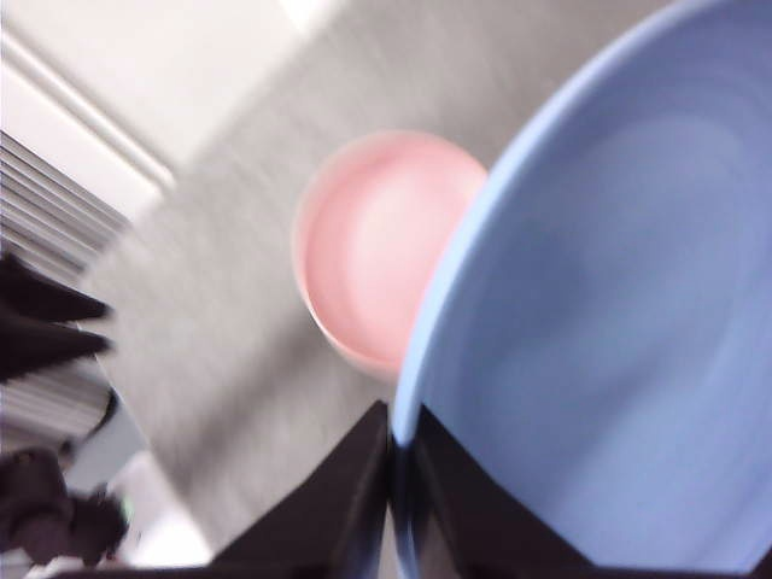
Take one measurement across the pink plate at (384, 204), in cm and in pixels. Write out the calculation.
True span ≈ 19.0 cm
Edges: (328, 336), (419, 133)
Span in pixels = sqrt((419 - 328)^2 + (336 - 133)^2) = 222 px
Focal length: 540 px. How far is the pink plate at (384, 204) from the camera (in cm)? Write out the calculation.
Depth = focal length * true span / span in pixels = 540 * 19.0 / 222 = 46.2 cm
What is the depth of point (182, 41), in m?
1.348
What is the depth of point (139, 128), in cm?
139.5
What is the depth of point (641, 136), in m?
0.139
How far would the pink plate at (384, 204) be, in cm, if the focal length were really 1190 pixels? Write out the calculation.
Depth = focal length * true span / span in pixels = 1190 * 19.0 / 222 = 101.8 cm
